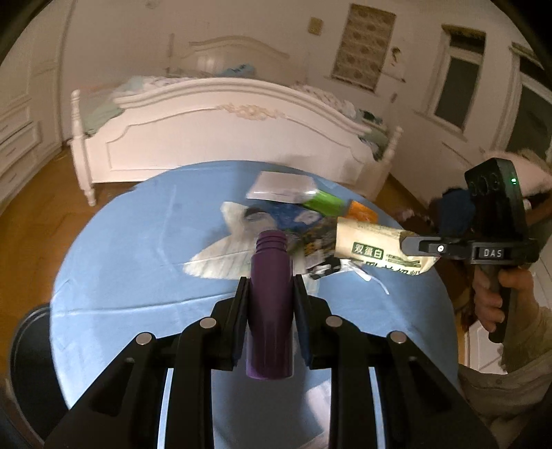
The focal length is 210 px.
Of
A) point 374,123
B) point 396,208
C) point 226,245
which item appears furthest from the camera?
point 374,123

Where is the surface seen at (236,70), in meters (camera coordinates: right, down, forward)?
(-0.417, -1.981, 2.075)

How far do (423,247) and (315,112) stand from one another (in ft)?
3.334

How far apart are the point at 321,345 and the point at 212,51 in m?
3.154

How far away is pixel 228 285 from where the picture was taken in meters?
0.215

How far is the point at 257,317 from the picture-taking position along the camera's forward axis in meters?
0.099

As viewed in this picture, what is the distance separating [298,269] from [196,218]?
151 mm

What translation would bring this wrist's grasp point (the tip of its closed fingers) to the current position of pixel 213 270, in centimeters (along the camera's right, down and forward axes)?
(-6.1, 0.9, 9.4)

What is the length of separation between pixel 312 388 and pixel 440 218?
1.365 m

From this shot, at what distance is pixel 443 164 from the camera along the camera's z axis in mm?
1585

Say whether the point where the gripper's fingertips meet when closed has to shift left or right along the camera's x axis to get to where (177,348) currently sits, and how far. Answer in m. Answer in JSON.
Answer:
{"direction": "left", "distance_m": 0.033}

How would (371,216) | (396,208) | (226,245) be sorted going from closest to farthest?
(226,245)
(371,216)
(396,208)

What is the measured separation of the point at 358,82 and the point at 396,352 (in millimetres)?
3254

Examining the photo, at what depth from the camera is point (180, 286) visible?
0.199 m

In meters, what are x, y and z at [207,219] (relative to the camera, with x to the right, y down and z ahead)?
(-0.085, -0.016, 0.284)

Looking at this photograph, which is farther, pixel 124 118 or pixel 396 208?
pixel 396 208

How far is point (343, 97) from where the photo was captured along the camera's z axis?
98.17 inches

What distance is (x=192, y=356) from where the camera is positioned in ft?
0.194

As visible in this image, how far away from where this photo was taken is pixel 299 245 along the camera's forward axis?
10.26 inches

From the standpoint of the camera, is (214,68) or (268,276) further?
(214,68)

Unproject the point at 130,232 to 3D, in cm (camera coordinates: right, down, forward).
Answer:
(-17.6, 0.2, 22.7)

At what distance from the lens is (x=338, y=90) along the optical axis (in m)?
2.471

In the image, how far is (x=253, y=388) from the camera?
5.60 inches

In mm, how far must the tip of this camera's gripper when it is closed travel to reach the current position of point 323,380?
117

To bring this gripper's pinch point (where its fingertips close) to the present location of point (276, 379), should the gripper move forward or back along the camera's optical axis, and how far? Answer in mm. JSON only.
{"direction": "back", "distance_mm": 44}

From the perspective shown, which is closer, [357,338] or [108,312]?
[357,338]

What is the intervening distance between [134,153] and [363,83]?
9.507 ft
